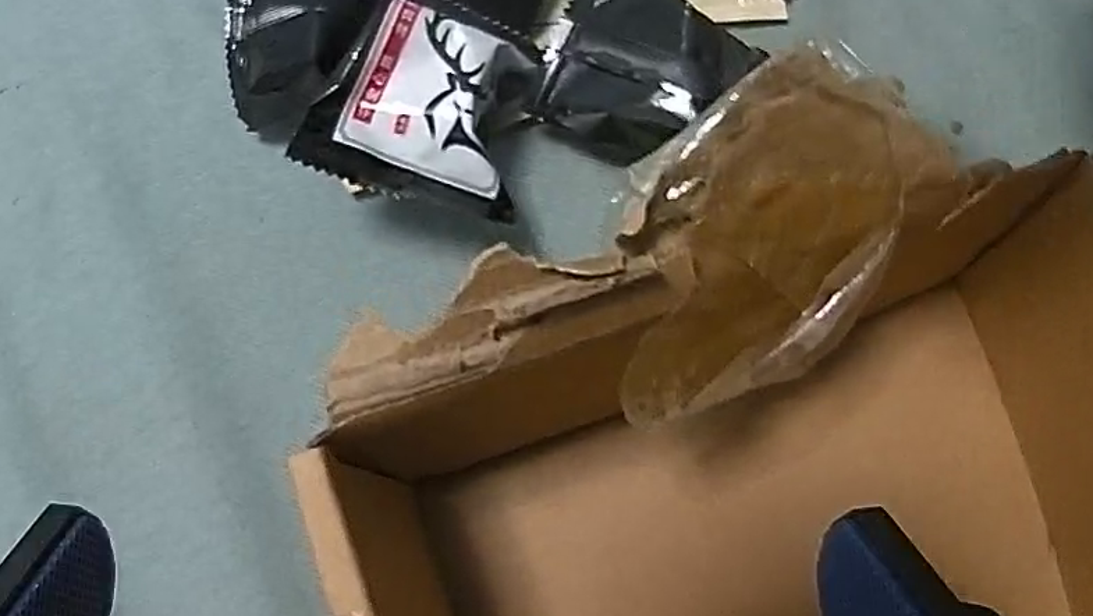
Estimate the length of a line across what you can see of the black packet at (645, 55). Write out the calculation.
Actual size ≈ 4.9 cm
Endpoints: (578, 142), (687, 3)
Apparent size = sqrt((687 - 578)^2 + (142 - 3)^2) = 177 px
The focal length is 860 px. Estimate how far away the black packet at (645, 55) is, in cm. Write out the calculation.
Depth = focal length * actual size / apparent size = 860 * 4.9 / 177 = 23.8 cm
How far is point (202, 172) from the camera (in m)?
0.243
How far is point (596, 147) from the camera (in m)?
0.236
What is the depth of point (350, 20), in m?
0.227
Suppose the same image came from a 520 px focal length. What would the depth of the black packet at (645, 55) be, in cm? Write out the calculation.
Depth = focal length * actual size / apparent size = 520 * 4.9 / 177 = 14.4 cm
